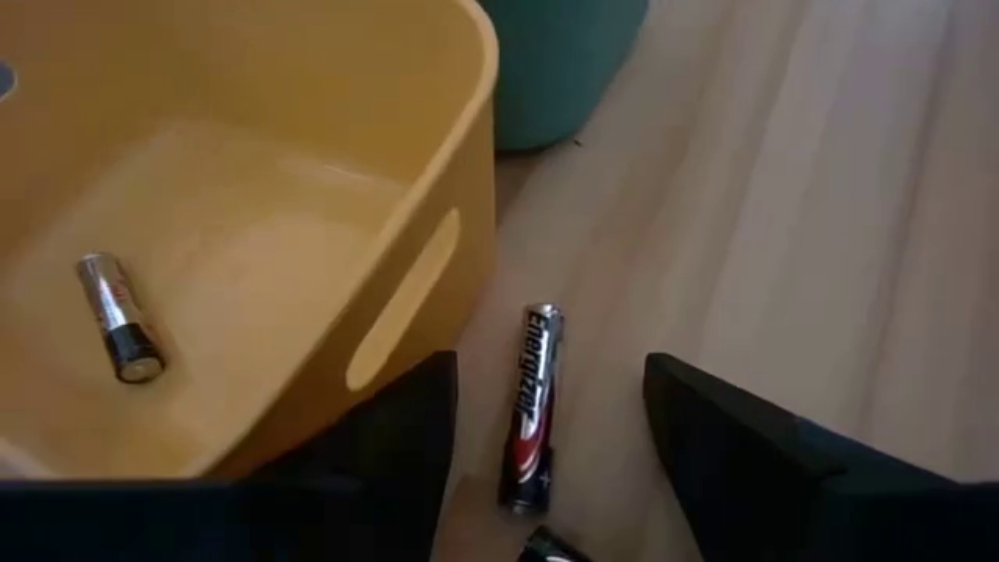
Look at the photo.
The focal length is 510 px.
(1) Turning the picture 90 degrees clockwise into portrait, which half would hold the yellow tray seen at (247, 142), the top or bottom?
A: top
B: bottom
Solution: A
(2) Counting everything to the gripper's left as seen by the camera, is the battery seen at (136, 358) one of the things counted?
A: no
B: yes
Solution: B
(3) Turned upside down, would this picture show the battery seen at (136, 358) on the gripper's right?
A: yes
B: no
Solution: A
